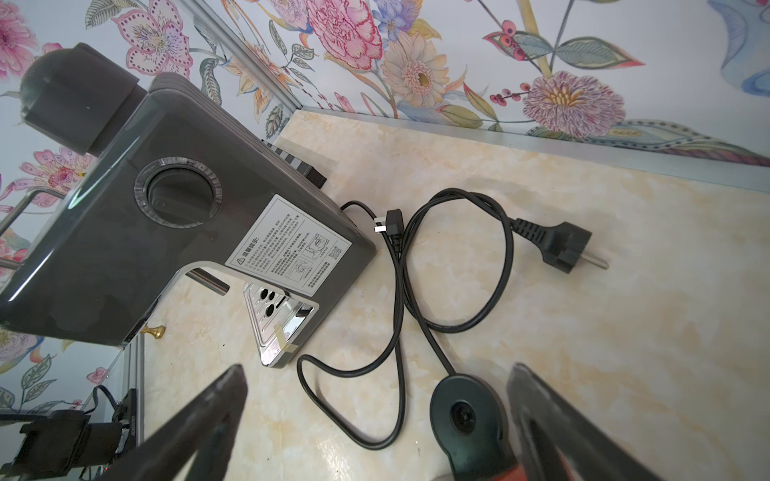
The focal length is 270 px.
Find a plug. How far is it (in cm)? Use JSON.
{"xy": [560, 241], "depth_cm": 21.8}
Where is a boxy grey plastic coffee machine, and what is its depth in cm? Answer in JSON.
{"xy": [188, 197], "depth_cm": 20.5}
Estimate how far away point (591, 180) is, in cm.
25.5
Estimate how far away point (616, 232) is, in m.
0.227
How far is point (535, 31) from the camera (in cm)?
22.9
